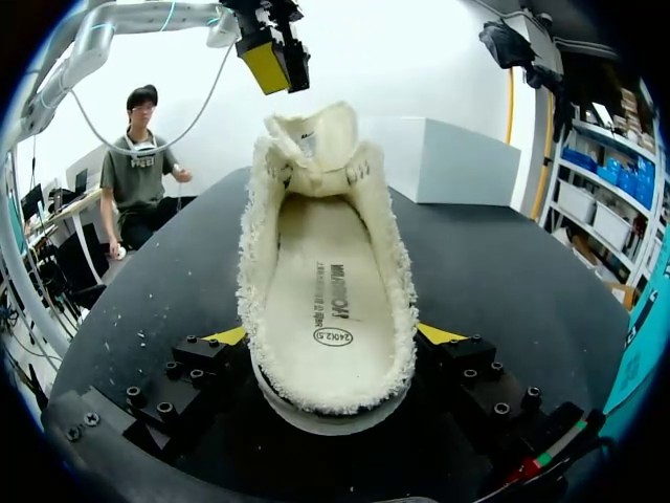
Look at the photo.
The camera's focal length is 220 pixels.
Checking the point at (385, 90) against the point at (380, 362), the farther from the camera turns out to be the point at (385, 90).
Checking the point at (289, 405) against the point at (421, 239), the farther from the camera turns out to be the point at (421, 239).
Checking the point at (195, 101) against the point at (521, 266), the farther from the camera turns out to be the point at (195, 101).
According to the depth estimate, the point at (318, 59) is 99 centimeters from the camera.
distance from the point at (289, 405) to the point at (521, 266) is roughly 27 centimeters
